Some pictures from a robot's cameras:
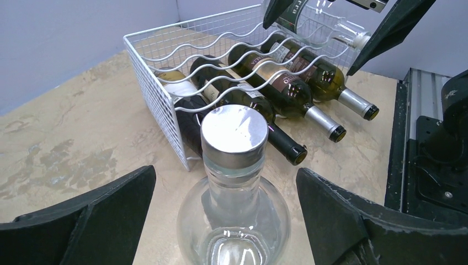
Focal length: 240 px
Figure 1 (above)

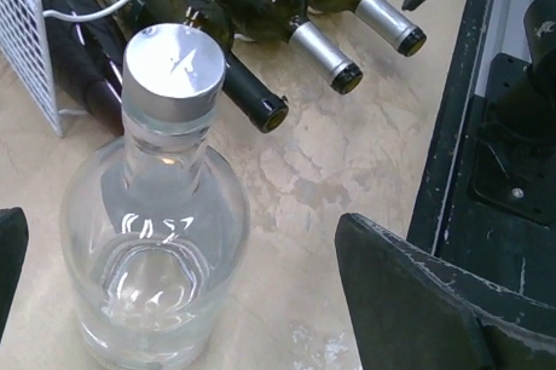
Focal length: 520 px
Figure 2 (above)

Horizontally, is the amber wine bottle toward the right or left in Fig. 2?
left

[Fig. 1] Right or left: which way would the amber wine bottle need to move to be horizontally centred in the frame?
left

